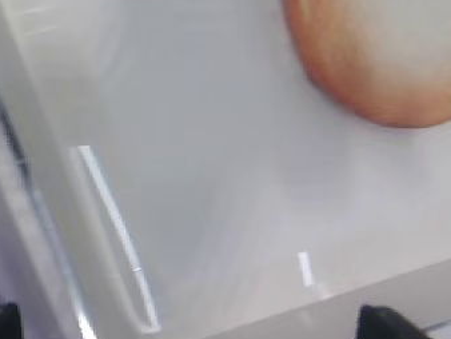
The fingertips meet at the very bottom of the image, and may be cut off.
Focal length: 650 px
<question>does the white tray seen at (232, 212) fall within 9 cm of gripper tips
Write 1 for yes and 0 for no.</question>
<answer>0</answer>
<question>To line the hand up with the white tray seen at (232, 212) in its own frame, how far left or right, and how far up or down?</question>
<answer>right by 1.7 cm, down by 2.5 cm</answer>
